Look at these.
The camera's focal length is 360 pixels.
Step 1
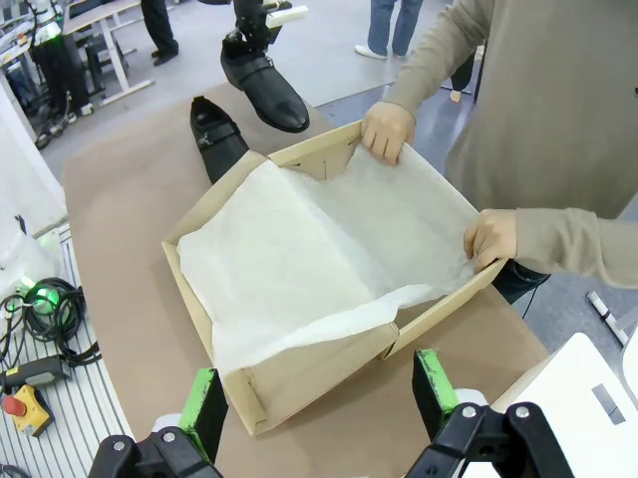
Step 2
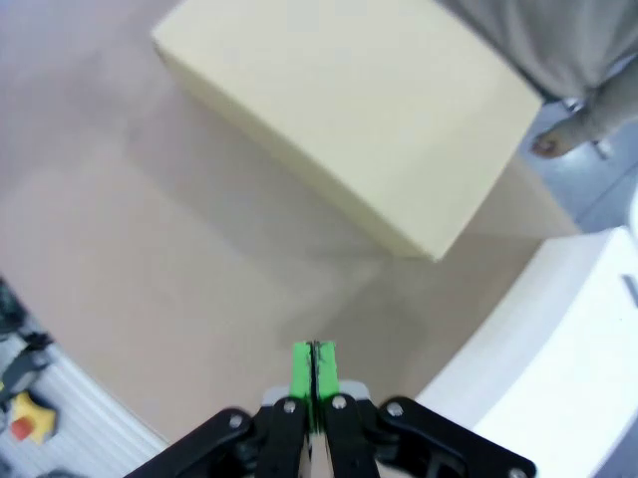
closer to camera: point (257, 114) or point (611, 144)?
Point (257, 114)
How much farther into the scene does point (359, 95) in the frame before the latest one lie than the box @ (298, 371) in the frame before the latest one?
1614 millimeters
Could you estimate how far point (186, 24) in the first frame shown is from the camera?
2877 millimeters
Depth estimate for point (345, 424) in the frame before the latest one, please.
429 millimeters
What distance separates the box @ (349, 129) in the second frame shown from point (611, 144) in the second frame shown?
1634 millimeters
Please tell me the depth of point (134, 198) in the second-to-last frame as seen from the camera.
697 millimeters
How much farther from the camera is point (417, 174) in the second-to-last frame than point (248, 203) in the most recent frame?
121 millimeters
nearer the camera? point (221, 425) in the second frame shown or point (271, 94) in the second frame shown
Point (221, 425) in the second frame shown
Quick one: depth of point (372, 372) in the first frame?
459 millimeters
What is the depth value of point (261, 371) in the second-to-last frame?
479 millimeters
